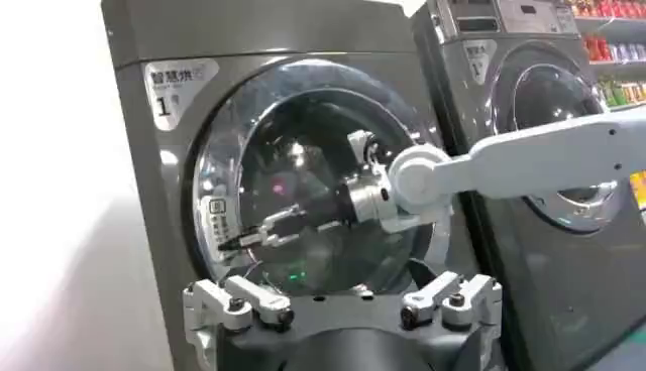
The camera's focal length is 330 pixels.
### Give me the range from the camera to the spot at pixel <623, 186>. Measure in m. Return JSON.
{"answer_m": 1.024}

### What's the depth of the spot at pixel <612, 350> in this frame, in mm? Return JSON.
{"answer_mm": 846}

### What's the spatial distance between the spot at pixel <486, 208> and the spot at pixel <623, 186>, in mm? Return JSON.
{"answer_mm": 559}

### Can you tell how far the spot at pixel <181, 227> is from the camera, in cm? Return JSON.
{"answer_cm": 55.1}

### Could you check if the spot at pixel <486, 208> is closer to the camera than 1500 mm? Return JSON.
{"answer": true}

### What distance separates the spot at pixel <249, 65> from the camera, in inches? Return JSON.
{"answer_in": 25.0}

